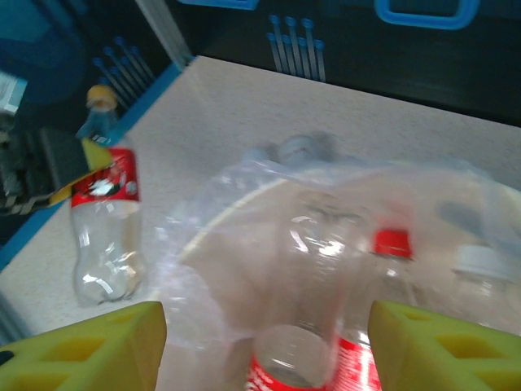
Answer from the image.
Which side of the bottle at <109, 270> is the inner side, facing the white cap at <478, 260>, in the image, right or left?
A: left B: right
B
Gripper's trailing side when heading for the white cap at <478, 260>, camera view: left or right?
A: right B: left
B
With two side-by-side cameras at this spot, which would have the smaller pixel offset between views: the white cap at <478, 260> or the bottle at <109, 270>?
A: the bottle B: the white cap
A
